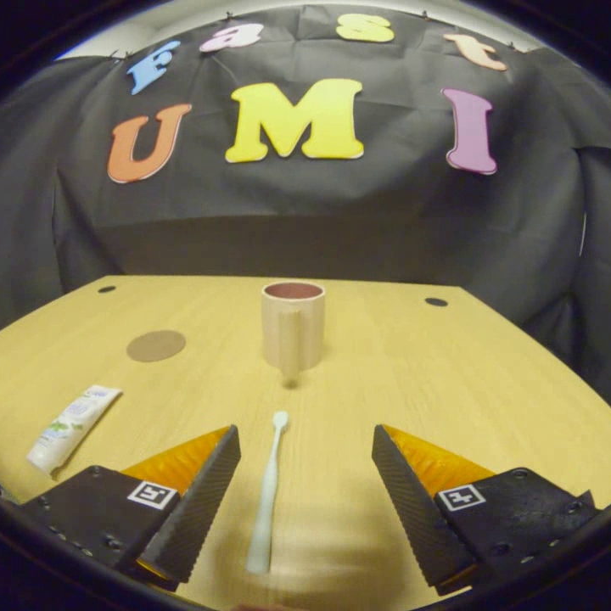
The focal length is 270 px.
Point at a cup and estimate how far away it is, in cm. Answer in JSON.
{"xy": [288, 344], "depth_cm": 27.9}
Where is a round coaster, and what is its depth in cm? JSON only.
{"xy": [157, 344], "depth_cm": 36.6}
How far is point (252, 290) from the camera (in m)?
0.617
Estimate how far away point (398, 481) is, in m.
0.094
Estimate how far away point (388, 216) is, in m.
0.612
